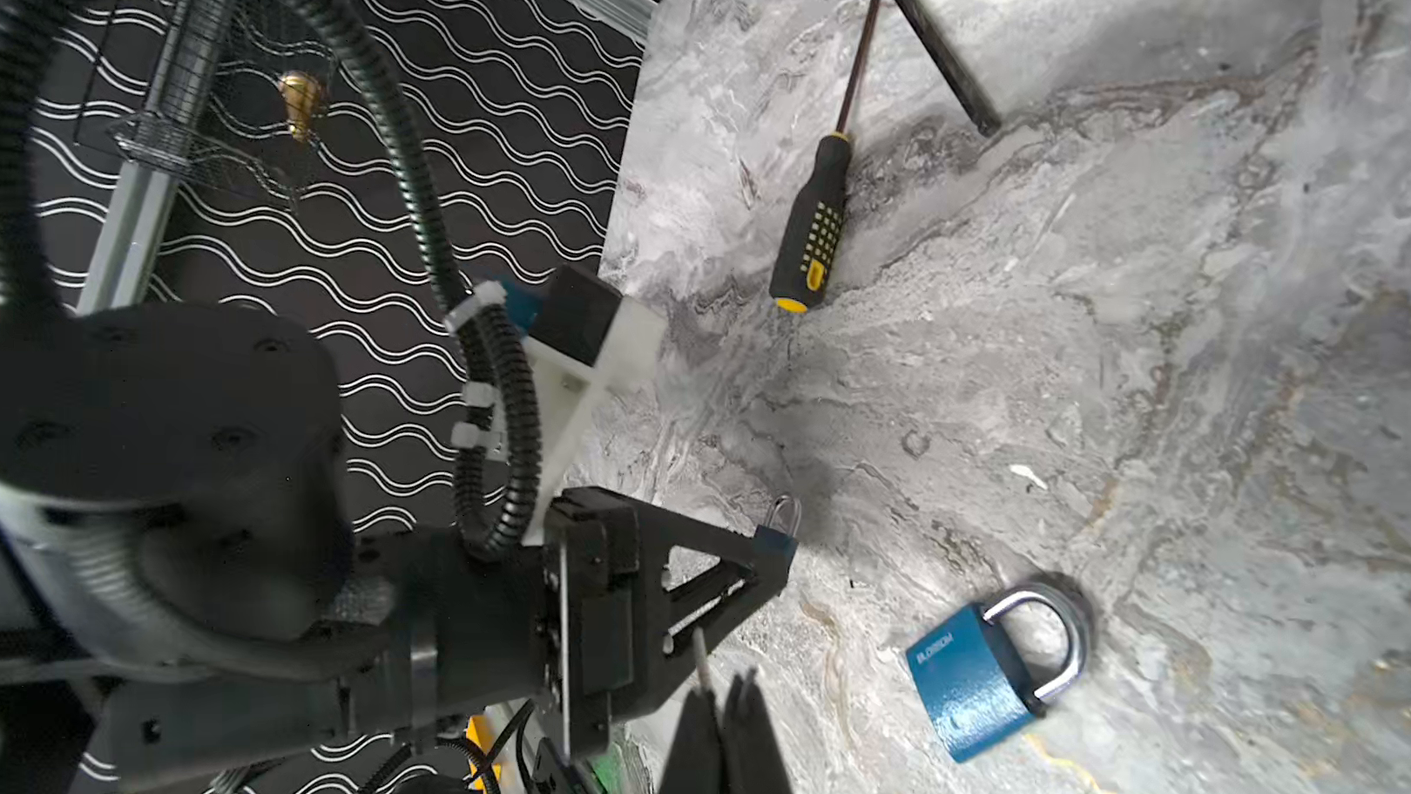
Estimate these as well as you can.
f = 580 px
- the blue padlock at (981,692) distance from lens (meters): 0.192
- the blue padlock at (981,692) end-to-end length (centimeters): 6.2
